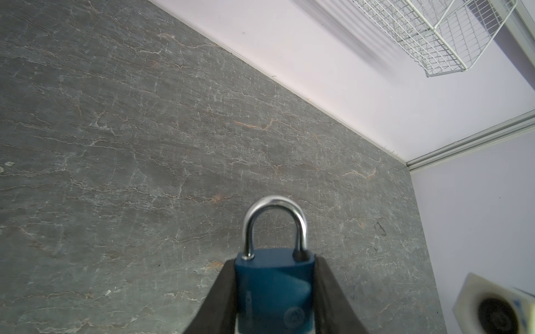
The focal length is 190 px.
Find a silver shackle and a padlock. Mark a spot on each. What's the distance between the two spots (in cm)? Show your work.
Silver shackle: at (270, 202), depth ~ 8.8 cm
Padlock: at (274, 272), depth ~ 8.1 cm
Difference across the image ~ 2.7 cm
Depth difference = 8.8 - 8.1 = 0.7 cm
Distance = sqrt(difference across the image**2 + depth difference**2) = sqrt(2.7**2 + 0.7**2) = 2.8 cm
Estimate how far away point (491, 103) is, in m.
0.54
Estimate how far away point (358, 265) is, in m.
0.44
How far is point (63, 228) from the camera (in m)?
0.23
